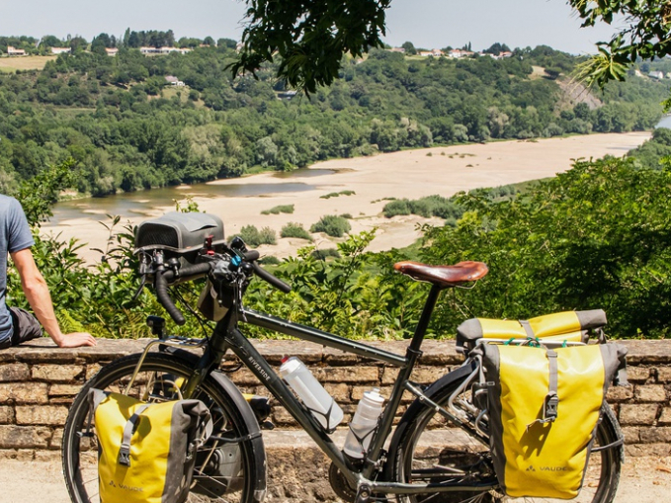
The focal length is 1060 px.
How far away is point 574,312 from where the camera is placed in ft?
12.3

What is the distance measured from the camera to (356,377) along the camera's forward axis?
5.14m

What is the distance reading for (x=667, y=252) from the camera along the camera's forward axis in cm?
936

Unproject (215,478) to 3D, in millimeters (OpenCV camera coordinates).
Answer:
(-418, 795, 3700)

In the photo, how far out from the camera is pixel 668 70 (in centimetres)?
3694

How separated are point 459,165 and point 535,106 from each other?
18670 millimetres

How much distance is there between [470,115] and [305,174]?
2142cm

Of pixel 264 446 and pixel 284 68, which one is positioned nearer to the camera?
pixel 264 446

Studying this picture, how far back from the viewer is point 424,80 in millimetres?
80411

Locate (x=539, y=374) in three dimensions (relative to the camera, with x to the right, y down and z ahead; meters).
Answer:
(0.65, 0.39, 3.47)

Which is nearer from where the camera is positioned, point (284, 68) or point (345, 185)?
point (284, 68)

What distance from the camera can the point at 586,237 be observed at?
9.97m

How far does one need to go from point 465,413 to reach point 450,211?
21.8 metres

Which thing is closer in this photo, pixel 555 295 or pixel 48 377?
pixel 48 377

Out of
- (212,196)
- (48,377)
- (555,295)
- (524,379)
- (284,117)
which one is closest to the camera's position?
(524,379)

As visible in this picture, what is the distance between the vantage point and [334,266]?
789 cm

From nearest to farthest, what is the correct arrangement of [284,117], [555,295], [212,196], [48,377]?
[48,377] < [555,295] < [212,196] < [284,117]

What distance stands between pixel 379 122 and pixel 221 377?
58.4 m

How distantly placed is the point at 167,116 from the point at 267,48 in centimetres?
5330

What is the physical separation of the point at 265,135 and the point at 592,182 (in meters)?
42.6

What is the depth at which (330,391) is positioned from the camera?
16.9 feet

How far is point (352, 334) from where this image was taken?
277 inches

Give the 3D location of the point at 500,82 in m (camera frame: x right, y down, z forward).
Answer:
(11.65, -11.97, 75.98)
